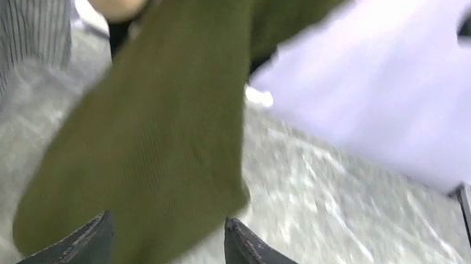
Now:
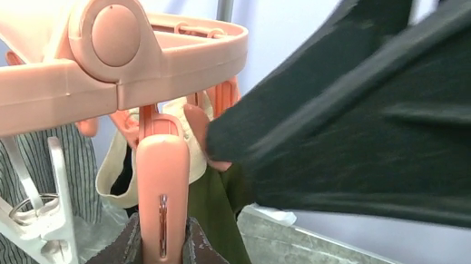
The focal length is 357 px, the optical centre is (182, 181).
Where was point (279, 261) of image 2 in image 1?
[257, 146]
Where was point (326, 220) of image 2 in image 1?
[300, 110]
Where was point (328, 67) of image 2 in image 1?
out of view
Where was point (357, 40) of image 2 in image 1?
out of view
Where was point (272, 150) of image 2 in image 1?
moved
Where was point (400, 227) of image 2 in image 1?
[374, 122]
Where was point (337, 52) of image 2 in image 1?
out of view
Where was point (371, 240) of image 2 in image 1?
[341, 135]
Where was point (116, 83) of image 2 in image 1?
out of view
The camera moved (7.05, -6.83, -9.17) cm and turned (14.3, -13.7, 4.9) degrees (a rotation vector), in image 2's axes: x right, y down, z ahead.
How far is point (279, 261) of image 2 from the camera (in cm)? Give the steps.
Match in image 1: (257, 146)
Lens distortion: small
With the camera's turn undone = (257, 146) rotated by (-14.3, 13.7, -4.9) degrees = (354, 226)
Shift in x = 354 - 279 = 75 px
Pixels from centre = 354 - 182 = 172 px
Depth = (focal length × move right - pixels from centre × move ahead) / shift = (357 × 7.05 - 172 × (-9.17)) / 75 = (2516.85 - (-1577.24)) / 75 = 4094.09 / 75 = 54.6 cm
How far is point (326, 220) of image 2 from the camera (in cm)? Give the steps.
Match in image 1: (300, 110)
Lens distortion: small
With the camera's turn undone = (300, 110) rotated by (-14.3, 13.7, -4.9) degrees = (397, 183)
Shift in x = 397 - 326 = 71 px
Pixels from centre = 397 - 182 = 215 px
Depth = (focal length × move right - pixels from centre × move ahead) / shift = (357 × 7.05 - 215 × (-9.17)) / 71 = (2516.85 - (-1971.55)) / 71 = 4488.4 / 71 = 63.2 cm
